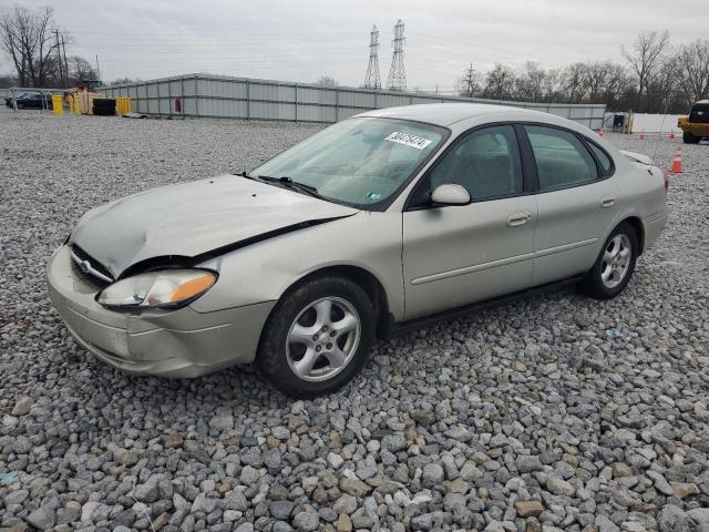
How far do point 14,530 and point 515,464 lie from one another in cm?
210

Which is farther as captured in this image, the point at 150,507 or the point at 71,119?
the point at 71,119

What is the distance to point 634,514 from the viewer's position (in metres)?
2.33

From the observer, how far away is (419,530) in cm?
222

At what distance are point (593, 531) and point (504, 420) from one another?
30.3 inches

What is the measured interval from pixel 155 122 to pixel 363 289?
2519 cm

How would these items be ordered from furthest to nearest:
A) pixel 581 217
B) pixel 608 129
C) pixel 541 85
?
pixel 541 85 → pixel 608 129 → pixel 581 217

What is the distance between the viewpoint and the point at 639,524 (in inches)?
89.5

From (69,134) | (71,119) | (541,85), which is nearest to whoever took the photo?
(69,134)

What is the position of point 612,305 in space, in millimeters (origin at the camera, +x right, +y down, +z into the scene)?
(2104, 321, 4590)

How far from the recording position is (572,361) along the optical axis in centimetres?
362

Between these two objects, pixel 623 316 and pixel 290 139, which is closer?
pixel 623 316

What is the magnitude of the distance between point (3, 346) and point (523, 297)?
3450mm

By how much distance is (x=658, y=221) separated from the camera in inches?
192

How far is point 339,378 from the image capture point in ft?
10.2

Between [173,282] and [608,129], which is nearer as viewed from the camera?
[173,282]

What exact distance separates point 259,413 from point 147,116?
102 ft

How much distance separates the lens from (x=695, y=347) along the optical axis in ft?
12.8

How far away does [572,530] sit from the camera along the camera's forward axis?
2.25 meters

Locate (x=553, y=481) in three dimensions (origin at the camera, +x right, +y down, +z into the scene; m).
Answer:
(0.89, 0.96, 2.51)

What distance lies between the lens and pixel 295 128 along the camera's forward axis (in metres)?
26.9

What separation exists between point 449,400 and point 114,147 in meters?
13.6

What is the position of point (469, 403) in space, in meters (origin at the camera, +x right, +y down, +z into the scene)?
(0.63, 0.76, 3.10)
